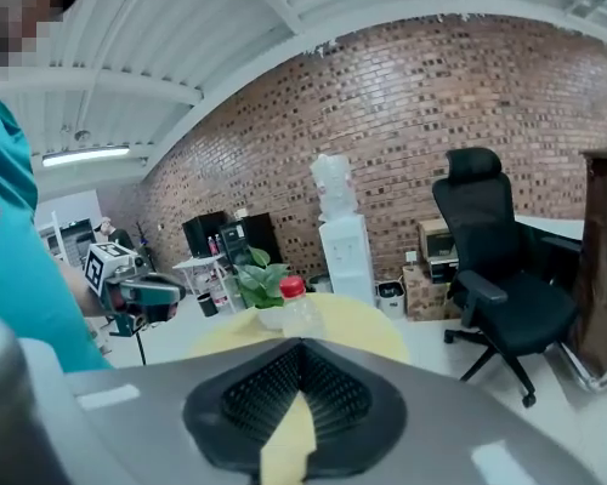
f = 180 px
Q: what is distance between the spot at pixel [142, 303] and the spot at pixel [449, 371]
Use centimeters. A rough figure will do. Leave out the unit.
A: 165
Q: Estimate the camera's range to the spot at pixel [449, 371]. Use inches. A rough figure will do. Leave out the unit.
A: 36
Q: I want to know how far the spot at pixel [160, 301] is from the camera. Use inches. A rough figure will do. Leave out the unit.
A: 9
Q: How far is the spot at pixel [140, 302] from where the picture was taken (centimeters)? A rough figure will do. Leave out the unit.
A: 21
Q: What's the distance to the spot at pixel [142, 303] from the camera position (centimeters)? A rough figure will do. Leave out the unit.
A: 22
